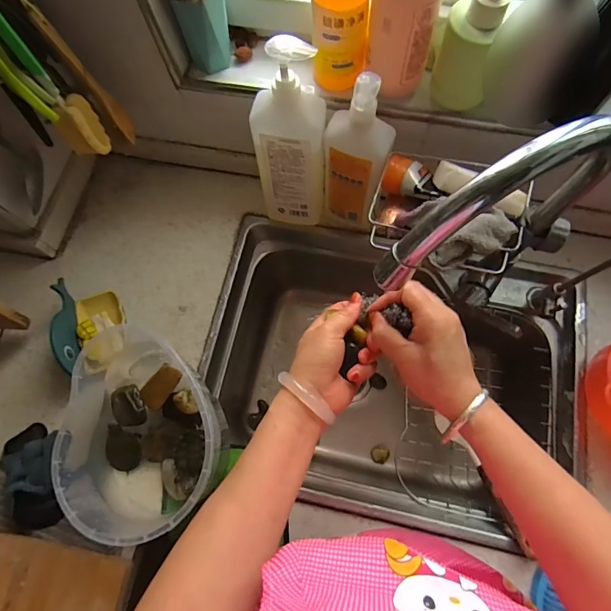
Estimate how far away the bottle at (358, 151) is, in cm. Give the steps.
Edges: (376, 73), (330, 226)
True size ≈ 22.4 cm
Size in pixels = √((376 − 330)² + (226 − 73)²) = 160 px
Focal length ≈ 390 px
Distance = focal length × true size ÷ size in pixels = 390 × 22.4 ÷ 160 = 54.6 cm
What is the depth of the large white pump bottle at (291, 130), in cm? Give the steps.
Edges: (287, 34), (287, 222)
True size ≈ 26.8 cm
Size in pixels = 222 − 34 = 188 px
Distance = focal length × true size ÷ size in pixels = 390 × 26.8 ÷ 188 = 55.6 cm
